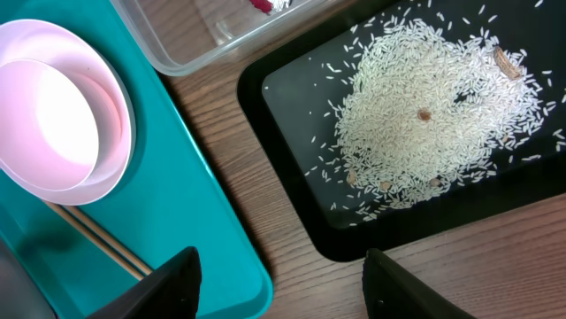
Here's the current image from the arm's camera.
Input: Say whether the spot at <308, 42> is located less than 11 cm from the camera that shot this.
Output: nope
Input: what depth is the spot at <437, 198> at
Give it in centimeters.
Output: approximately 26.6 cm
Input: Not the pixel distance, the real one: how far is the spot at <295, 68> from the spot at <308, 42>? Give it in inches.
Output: approximately 1.0 in
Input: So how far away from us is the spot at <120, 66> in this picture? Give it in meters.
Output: approximately 0.283 m
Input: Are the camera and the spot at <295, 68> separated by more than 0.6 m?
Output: nope
